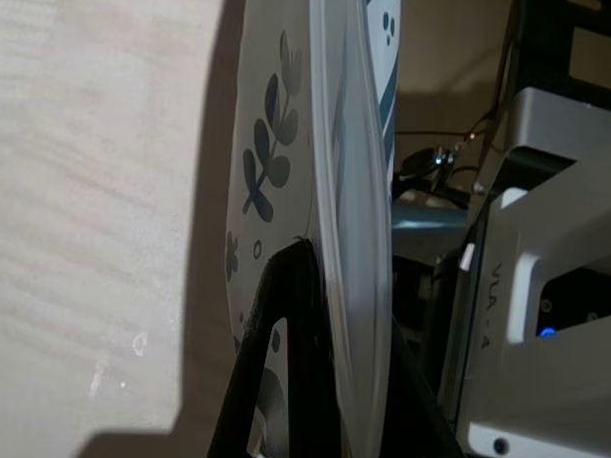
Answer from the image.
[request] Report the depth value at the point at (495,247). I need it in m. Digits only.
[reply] 0.484
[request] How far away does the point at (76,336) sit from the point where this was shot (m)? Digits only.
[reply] 0.249
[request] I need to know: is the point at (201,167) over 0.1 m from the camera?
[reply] yes
